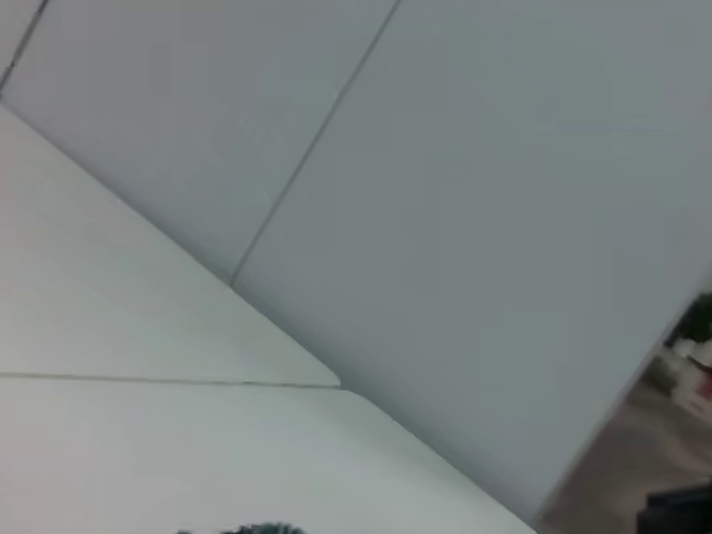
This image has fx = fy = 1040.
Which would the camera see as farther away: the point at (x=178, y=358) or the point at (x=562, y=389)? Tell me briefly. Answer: The point at (x=562, y=389) is the more distant one.
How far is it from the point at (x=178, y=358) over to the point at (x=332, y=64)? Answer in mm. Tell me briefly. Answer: I'd say 398 millimeters.
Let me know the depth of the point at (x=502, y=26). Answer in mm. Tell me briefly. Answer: Close to 973 millimeters.
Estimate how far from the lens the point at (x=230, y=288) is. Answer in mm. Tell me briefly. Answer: About 1076 millimeters from the camera.
